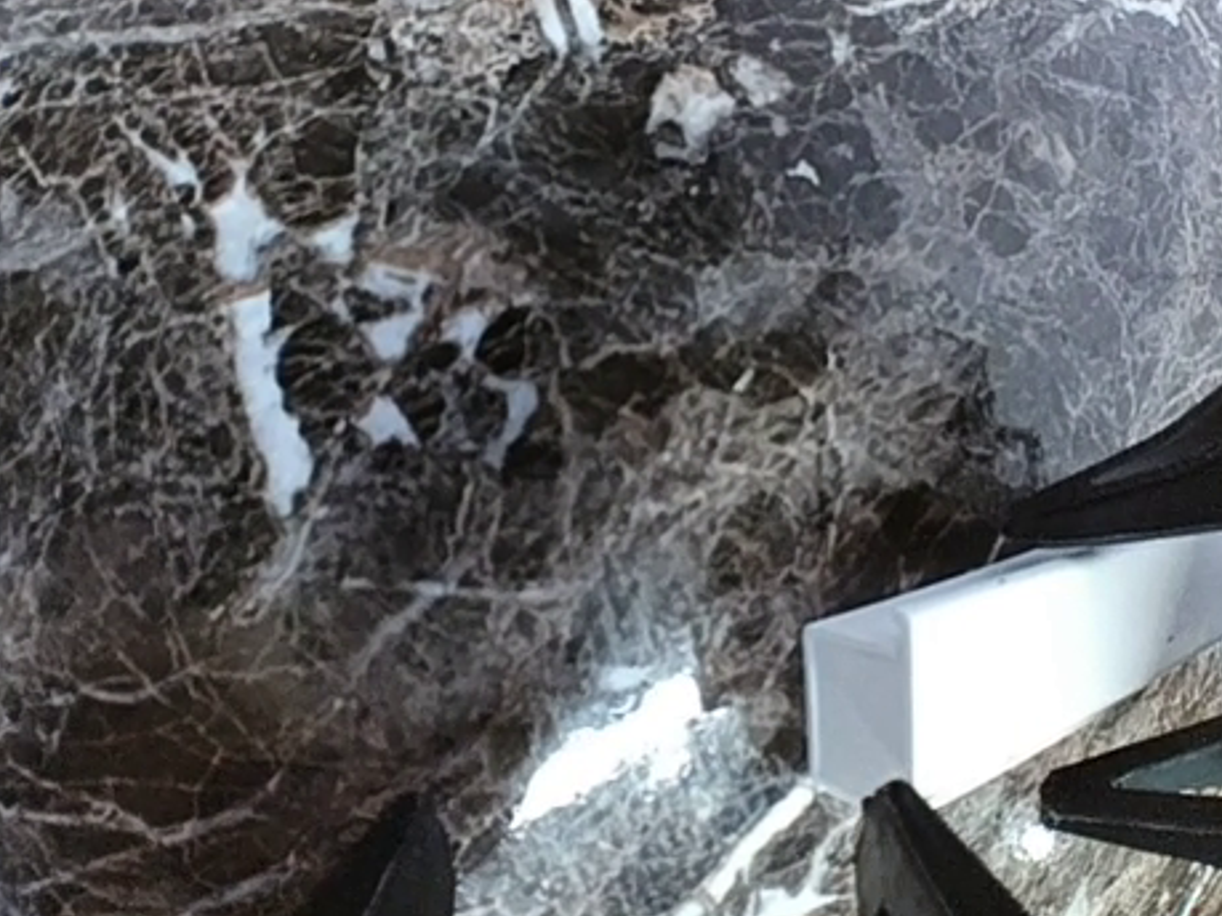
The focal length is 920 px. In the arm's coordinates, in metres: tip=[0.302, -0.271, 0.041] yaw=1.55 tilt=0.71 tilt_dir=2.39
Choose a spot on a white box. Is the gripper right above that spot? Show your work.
White box: at (938, 688)
Spot straight below the gripper: (556, 760)
Error right in the image ≈ 0.043 m
Error up in the image ≈ 0.010 m
Image right, in the arm's axes = (cos(yaw), sin(yaw)) = (cos(1.55), sin(1.55)) = (0.021, 1.000)
Image up, in the arm's axes = (-sin(yaw), cos(yaw)) = (-1.000, 0.021)
Move = error right × image right + error up × image up = 0.043 × (0.021, 1.000) + 0.010 × (-1.000, 0.021) = (-0.009, 0.043) m
New position = tip + move = (0.302, -0.271) + (-0.009, 0.043) = (0.293, -0.228) m
Length of the move = √((-0.009)² + 0.043²) = 0.044 m
Lined up (within 0.02 m)? 0.044 ≥ 0.02, so no
